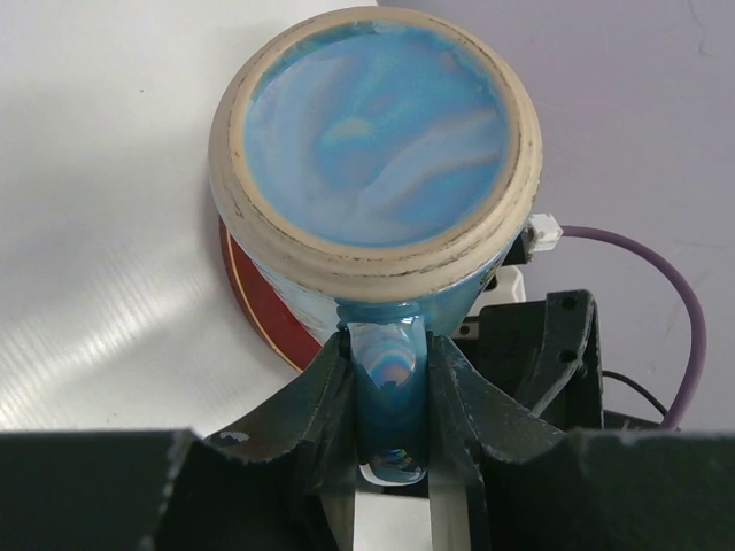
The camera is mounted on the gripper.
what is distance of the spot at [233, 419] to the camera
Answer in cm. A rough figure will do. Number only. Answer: 41
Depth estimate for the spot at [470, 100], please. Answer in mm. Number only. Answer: 114
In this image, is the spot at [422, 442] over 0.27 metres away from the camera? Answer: No.
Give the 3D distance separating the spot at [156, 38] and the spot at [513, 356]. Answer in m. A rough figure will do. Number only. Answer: 0.36
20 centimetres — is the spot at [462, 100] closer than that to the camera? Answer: Yes.
